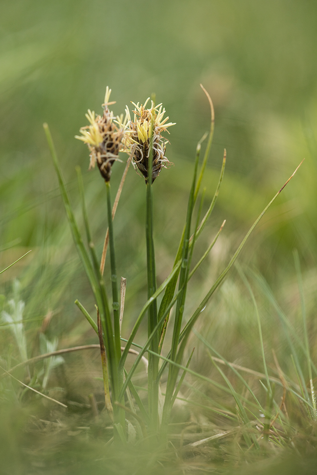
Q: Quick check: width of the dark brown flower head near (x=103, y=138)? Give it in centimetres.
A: 1.1 cm
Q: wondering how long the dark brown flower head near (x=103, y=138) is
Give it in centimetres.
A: 2.3 cm
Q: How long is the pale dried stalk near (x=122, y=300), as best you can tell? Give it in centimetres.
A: 1.6 cm
